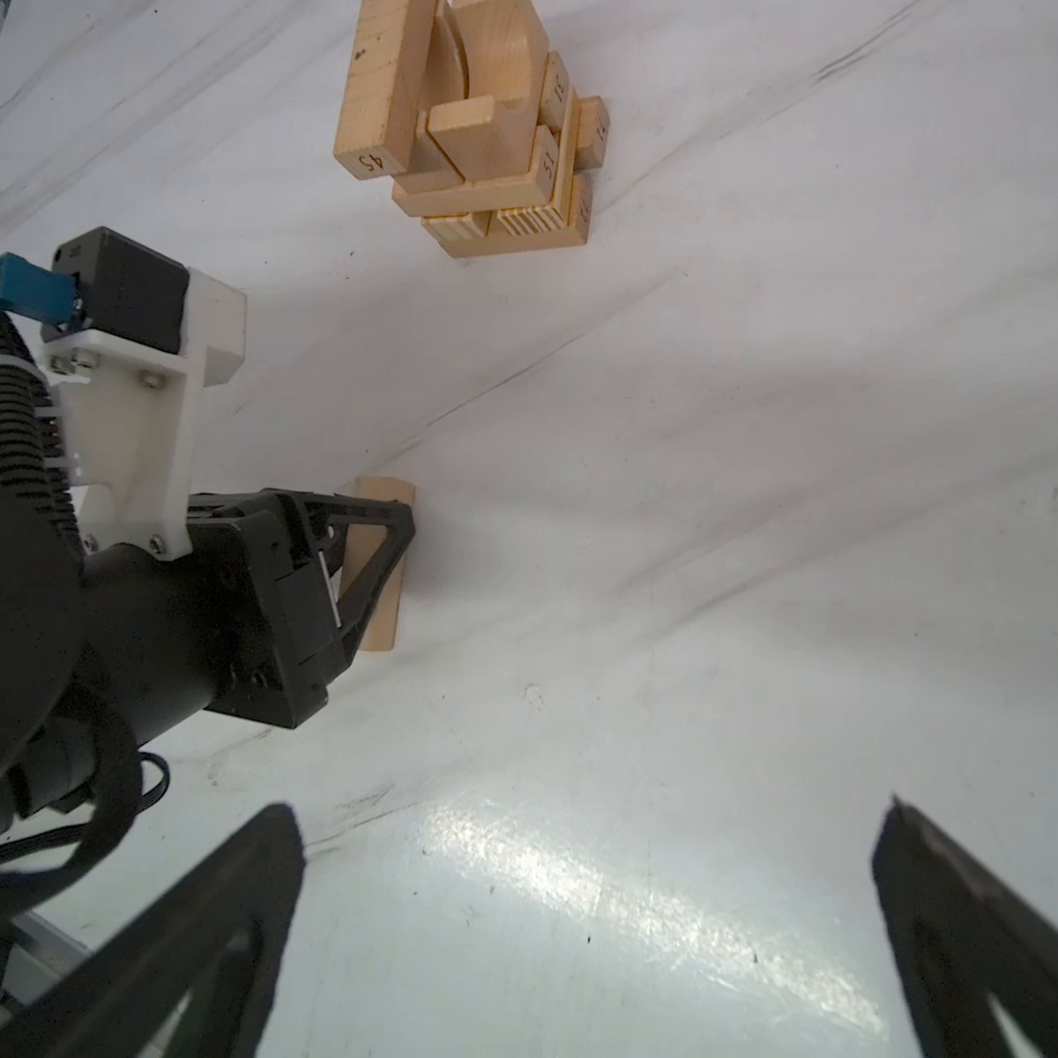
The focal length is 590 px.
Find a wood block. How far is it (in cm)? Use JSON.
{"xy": [378, 41], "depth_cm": 22.4}
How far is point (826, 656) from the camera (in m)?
0.211
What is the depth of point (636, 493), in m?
0.247
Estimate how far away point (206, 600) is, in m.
0.186
